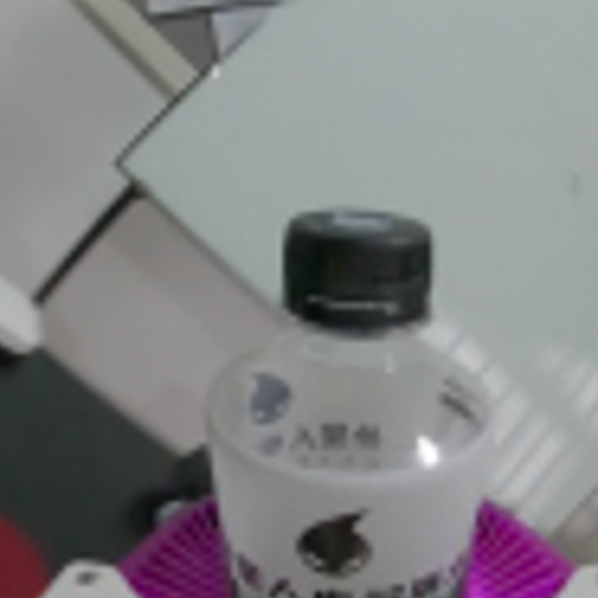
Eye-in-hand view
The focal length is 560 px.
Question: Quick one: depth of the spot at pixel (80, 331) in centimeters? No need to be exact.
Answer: 122 centimetres

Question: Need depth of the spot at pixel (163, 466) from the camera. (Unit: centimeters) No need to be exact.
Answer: 50 centimetres

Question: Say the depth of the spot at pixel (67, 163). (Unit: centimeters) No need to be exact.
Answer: 109 centimetres

